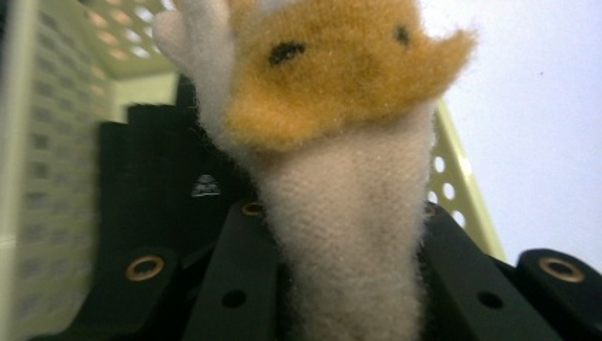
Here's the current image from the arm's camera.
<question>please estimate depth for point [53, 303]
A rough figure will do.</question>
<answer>6 inches</answer>
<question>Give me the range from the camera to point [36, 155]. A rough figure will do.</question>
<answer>6 inches</answer>
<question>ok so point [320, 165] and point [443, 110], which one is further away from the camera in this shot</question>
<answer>point [443, 110]</answer>
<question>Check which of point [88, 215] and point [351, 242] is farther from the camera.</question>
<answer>point [88, 215]</answer>
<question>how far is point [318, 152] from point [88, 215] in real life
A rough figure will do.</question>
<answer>7 inches</answer>
